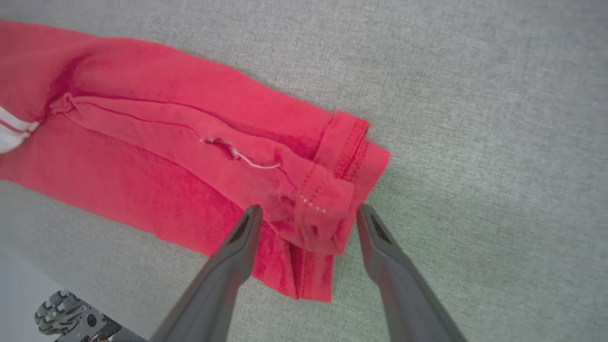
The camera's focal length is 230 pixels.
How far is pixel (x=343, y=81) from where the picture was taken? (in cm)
About 14.0 cm
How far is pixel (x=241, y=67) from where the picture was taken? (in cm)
About 15.3 cm
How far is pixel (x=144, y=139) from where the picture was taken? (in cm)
About 14.9 cm
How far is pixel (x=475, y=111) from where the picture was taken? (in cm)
About 12.7 cm
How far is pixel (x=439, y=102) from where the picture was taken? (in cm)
About 13.1 cm
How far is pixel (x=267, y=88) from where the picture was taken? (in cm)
About 14.3 cm
